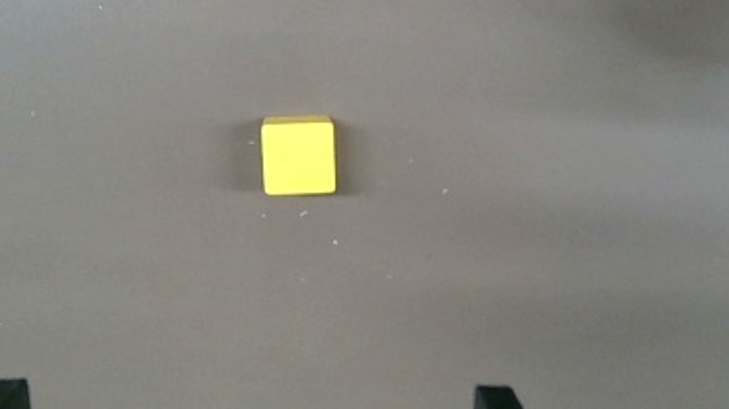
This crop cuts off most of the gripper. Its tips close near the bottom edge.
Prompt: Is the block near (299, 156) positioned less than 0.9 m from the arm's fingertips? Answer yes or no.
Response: yes

